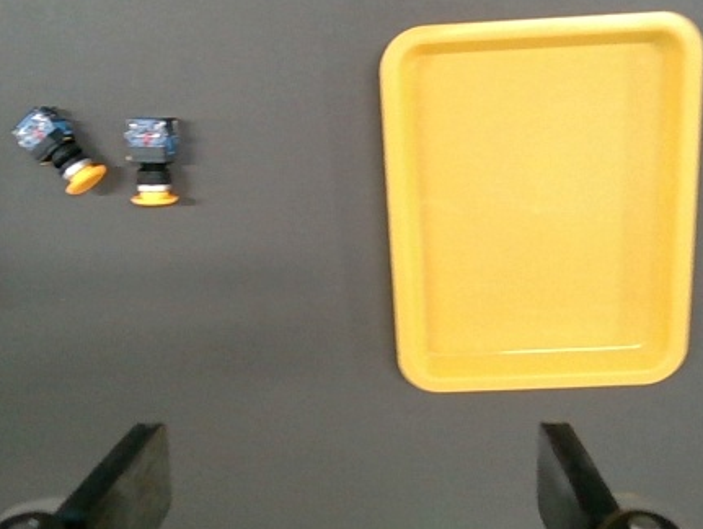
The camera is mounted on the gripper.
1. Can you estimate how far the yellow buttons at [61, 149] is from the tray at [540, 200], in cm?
43.6
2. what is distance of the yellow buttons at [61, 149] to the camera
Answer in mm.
574
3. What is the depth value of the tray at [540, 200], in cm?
56.6
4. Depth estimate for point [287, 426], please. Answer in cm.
66.8
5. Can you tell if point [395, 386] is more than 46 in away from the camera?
no
